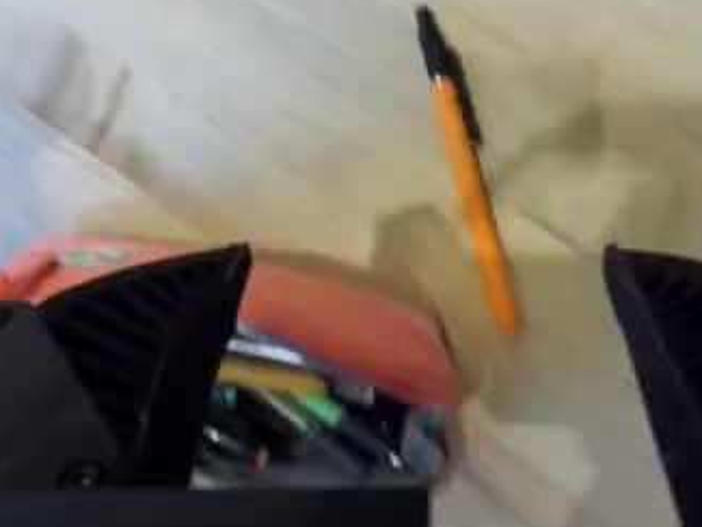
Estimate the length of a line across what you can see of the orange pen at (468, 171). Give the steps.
Physical span ≈ 14.3 cm
Edge pixels: (433, 16), (506, 334)
Apparent span = √((506 - 433)² + (334 - 16)²) = 326 px
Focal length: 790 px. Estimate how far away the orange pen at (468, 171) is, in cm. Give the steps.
Distance = focal length × physical span / apparent span = 790 × 14.3 / 326 = 34.7 cm
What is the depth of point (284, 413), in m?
0.33
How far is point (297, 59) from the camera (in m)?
0.37
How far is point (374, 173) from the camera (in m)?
0.36
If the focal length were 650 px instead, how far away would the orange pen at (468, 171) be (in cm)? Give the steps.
Distance = focal length × physical span / apparent span = 650 × 14.3 / 326 = 28.5 cm
